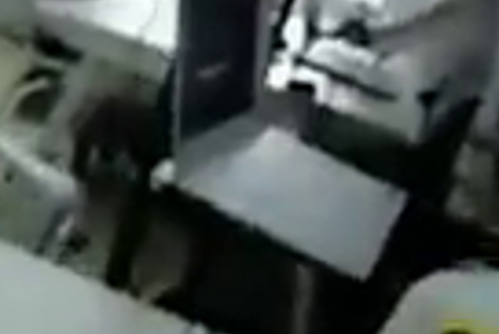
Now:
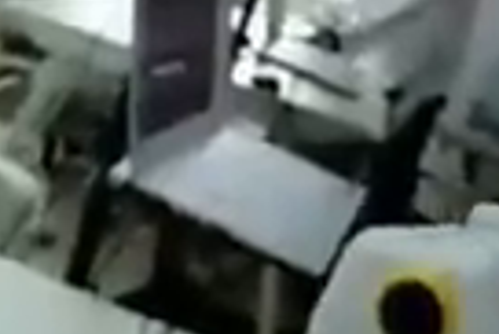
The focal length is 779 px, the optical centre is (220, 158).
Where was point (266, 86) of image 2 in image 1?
[302, 89]
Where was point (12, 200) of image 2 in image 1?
[48, 201]
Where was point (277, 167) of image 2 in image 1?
[316, 170]
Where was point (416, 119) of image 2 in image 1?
[450, 123]
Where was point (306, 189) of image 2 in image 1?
[345, 192]
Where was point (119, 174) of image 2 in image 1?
[161, 176]
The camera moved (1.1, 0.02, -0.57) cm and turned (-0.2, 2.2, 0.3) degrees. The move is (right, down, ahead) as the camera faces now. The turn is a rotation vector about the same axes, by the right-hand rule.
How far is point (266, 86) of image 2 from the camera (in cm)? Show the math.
Match in image 1: (302, 89)
Lens distortion: small
Corrected for the turn = (302, 89) rotated by (0.2, -2.2, -0.3) degrees = (272, 86)
Parallax in x = 272 - 266 = 6 px, too small to triangulate
Depth: about 189.3 cm
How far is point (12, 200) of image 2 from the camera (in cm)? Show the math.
Match in image 1: (48, 201)
Lens distortion: small
Corrected for the turn = (48, 201) rotated by (0.2, -2.2, -0.3) degrees = (17, 200)
Parallax in x = 17 - 12 = 5 px, too small to triangulate
Depth: about 137.0 cm
